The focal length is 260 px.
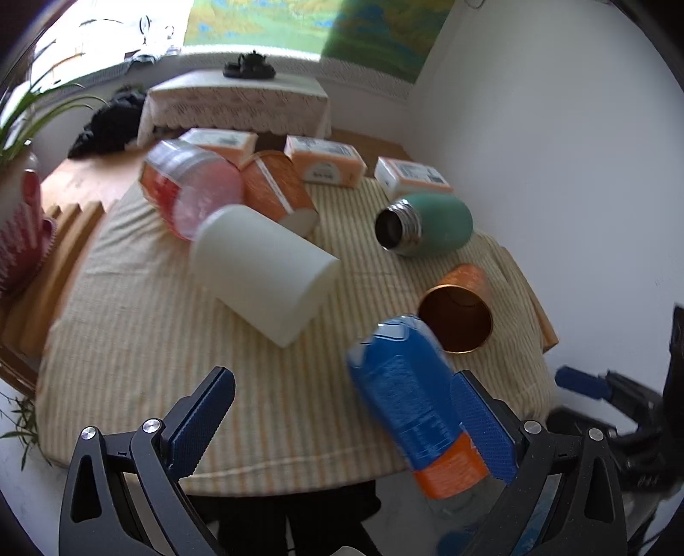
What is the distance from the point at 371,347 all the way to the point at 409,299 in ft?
0.41

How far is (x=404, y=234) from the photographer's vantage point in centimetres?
25.9

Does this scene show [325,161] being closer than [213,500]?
No

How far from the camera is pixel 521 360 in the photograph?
10.06 inches

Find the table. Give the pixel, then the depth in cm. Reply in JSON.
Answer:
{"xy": [141, 343], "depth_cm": 15.4}

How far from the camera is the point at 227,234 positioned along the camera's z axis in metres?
0.16

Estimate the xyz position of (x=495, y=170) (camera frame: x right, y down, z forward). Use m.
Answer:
(0.659, -0.475, 0.930)

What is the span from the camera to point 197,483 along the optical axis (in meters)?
0.11

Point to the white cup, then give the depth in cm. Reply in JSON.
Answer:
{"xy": [261, 274], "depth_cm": 15.3}

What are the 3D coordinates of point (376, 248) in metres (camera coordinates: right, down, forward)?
(0.040, -0.036, 0.309)

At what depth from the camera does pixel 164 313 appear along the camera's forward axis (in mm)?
176

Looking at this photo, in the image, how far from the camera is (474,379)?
0.302 ft

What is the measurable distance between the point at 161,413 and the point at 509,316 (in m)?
0.39

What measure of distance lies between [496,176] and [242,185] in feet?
3.56

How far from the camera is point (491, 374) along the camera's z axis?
0.774 ft

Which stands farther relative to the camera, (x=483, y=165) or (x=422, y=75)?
(x=422, y=75)

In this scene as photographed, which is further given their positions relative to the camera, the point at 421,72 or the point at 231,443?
the point at 421,72

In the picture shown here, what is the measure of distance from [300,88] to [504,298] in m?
1.00

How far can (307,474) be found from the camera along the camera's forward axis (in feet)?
0.45
